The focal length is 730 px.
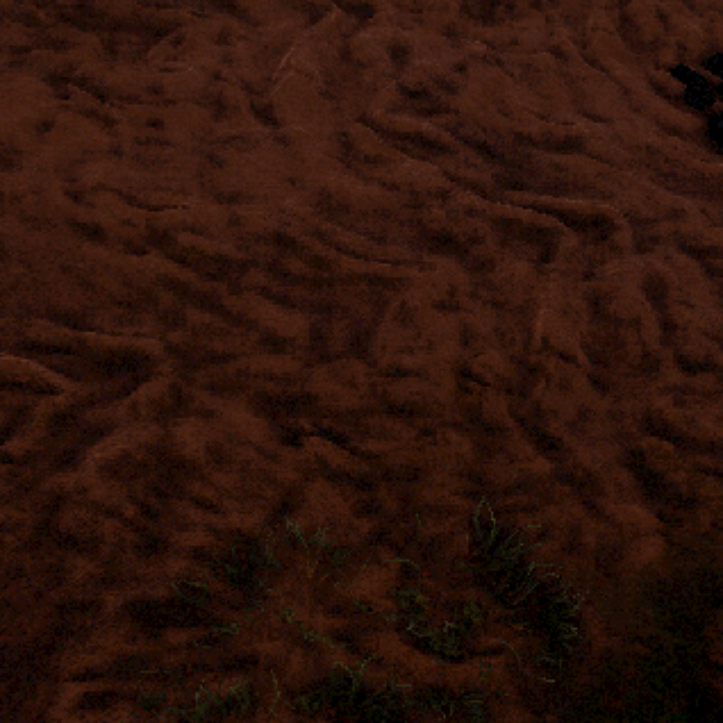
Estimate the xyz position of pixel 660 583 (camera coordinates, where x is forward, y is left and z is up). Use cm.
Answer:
(138, -62, -46)

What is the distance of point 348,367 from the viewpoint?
1748mm

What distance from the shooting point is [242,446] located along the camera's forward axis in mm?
1562

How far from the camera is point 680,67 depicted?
296cm

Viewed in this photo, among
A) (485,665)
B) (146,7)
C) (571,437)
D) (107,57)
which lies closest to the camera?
(485,665)

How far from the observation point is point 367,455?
61.7 inches

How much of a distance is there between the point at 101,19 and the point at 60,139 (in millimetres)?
747

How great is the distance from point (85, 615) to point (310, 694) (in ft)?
1.35

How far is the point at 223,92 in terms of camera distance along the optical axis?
2.49 m

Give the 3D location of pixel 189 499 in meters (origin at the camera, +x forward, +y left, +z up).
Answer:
(1.48, 0.32, -0.28)

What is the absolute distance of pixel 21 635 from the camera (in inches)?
51.1

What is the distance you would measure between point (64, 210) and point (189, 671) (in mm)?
1283

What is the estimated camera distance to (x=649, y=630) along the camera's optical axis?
1.29 metres

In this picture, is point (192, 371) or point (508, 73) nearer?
point (192, 371)

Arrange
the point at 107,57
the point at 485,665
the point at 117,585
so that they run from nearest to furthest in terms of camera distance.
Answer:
1. the point at 485,665
2. the point at 117,585
3. the point at 107,57

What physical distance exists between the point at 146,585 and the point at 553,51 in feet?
8.58

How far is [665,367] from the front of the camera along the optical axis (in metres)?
1.80

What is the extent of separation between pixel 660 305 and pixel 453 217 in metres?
0.65

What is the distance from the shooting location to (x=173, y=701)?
1211 millimetres

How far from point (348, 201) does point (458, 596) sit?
1.25 meters

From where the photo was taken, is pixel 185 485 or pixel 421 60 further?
pixel 421 60

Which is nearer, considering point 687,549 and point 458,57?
point 687,549

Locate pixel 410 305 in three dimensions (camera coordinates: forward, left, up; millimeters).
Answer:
(1899, -137, 134)
